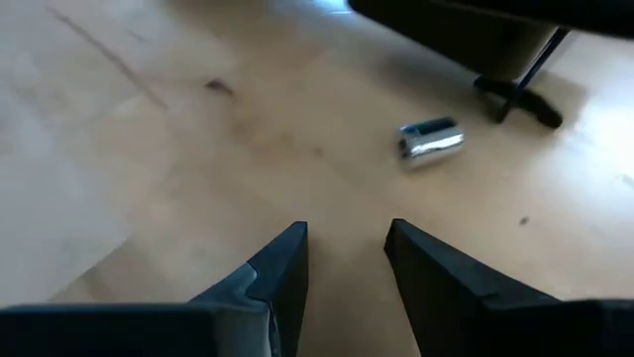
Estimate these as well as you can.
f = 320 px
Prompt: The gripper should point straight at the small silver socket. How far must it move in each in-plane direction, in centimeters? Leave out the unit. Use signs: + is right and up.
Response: (3.2, 2.6)

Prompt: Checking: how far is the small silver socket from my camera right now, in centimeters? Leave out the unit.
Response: 12.6

